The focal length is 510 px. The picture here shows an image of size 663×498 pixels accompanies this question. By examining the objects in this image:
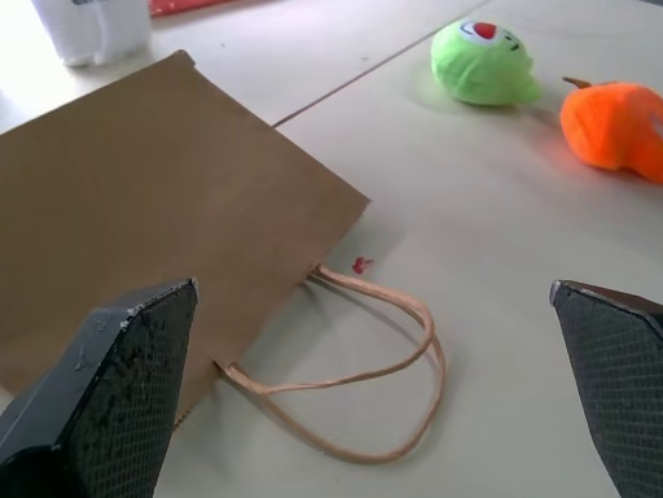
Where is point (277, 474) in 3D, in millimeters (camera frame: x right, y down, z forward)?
(-22, 93, 207)

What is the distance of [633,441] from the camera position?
75mm

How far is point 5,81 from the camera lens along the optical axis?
0.425 m

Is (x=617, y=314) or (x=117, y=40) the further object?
(x=117, y=40)

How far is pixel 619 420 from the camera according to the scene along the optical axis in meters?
0.079

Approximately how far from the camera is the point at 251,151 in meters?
0.304

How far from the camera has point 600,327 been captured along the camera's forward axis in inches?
3.34

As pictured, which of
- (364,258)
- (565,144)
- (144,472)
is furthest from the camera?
(565,144)

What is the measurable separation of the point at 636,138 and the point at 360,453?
283 millimetres

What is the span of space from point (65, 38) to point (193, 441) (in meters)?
0.345

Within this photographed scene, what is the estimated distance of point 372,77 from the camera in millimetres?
459

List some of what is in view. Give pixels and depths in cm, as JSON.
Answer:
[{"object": "green toy", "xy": [484, 62], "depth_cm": 39.1}, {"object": "orange toy", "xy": [623, 131], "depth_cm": 34.3}]

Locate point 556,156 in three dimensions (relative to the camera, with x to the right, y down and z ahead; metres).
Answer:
(0.170, -0.070, 0.389)

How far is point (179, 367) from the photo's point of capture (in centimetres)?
8.9

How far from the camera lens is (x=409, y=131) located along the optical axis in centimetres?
40.1

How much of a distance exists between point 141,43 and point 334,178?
0.839ft

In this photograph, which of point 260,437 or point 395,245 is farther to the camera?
point 395,245

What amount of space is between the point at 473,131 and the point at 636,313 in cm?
35.3
